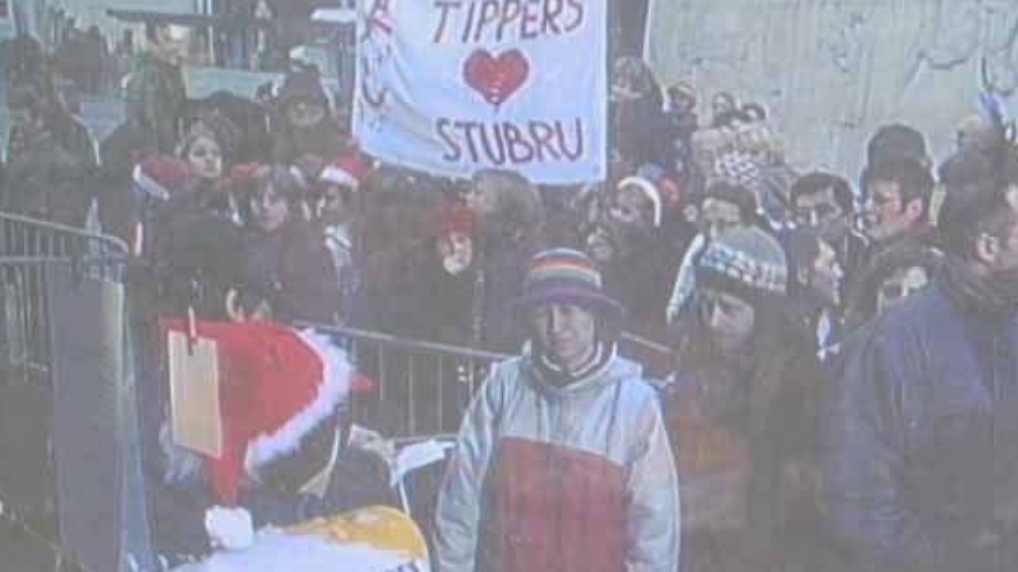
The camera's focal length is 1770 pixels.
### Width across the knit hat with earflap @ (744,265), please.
About 0.7 feet.

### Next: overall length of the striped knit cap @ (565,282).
About 0.8 feet.

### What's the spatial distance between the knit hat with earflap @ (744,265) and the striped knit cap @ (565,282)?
About 1.4 feet.

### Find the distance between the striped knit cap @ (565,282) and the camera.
About 13.8 feet.

